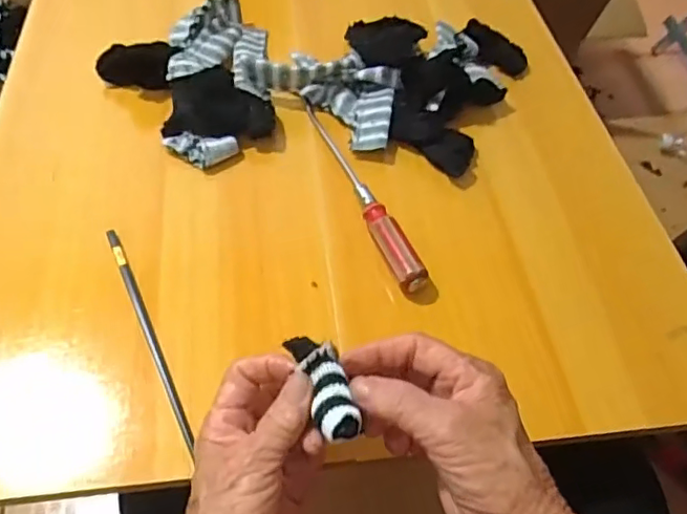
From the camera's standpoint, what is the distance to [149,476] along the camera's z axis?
37.7 centimetres

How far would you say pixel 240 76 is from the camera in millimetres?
595

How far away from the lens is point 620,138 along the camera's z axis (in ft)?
4.30

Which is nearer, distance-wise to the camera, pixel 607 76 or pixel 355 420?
pixel 355 420

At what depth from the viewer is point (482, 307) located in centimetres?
46.0

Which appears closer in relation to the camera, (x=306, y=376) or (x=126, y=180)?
(x=306, y=376)

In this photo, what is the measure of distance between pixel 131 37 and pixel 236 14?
122 millimetres

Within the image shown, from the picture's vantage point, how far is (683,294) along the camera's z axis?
0.48 meters

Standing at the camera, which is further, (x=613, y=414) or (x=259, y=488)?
(x=613, y=414)

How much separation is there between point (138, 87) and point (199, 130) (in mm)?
115

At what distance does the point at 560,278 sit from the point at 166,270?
12.41 inches

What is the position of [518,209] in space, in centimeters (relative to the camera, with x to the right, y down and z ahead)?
(15.4, -4.2, 52.3)

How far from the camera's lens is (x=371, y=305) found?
18.07 inches

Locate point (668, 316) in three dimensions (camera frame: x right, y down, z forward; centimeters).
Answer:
(25.5, 4.6, 46.7)

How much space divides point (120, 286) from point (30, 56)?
1.067ft

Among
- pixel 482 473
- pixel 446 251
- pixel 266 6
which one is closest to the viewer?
pixel 482 473

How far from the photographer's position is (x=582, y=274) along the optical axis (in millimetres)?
488

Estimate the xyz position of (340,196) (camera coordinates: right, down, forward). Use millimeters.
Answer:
(-3, -53, 523)

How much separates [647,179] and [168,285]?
1137 mm

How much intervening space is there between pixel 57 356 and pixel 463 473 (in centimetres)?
29.6

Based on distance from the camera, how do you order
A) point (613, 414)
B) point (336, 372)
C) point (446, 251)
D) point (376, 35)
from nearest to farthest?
point (336, 372)
point (613, 414)
point (446, 251)
point (376, 35)

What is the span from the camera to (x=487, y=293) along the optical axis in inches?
18.62

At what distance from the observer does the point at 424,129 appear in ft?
1.82
